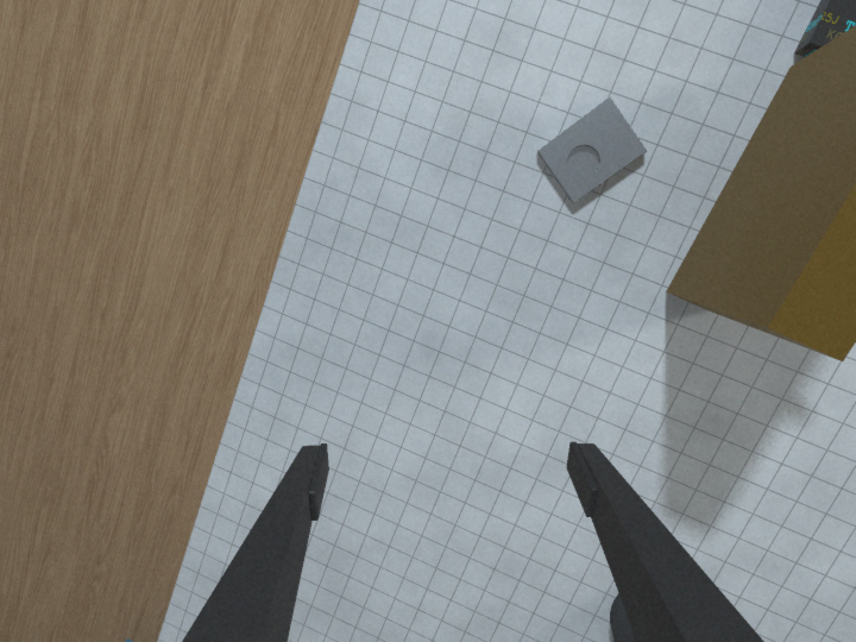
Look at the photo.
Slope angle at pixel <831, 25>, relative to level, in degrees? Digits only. 0
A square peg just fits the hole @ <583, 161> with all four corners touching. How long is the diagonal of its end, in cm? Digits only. 2.7
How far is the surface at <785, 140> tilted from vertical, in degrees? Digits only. 0
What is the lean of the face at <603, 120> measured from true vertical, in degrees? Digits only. 90
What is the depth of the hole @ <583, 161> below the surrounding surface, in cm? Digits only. 0.5
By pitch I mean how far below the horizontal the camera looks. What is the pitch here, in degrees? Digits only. 77
